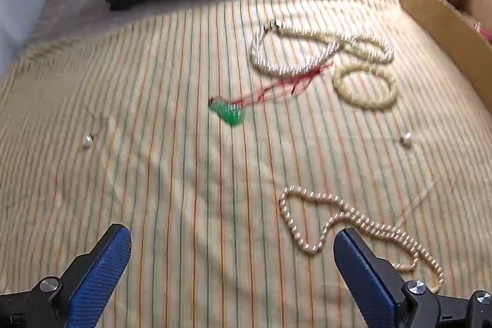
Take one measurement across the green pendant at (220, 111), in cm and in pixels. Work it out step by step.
True size: about 2.9 cm
Edges: (209, 108), (242, 118)
Size in the image = sqrt((242 - 209)^2 + (118 - 108)^2) = 34 px
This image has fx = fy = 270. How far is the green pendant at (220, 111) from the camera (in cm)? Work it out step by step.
Depth = focal length * true size / size in the image = 270 * 2.9 / 34 = 23.0 cm
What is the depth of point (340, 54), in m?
0.24
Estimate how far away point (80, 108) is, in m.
0.24
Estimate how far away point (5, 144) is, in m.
0.23
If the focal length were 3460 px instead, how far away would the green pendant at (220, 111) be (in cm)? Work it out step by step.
Depth = focal length * true size / size in the image = 3460 * 2.9 / 34 = 295.1 cm
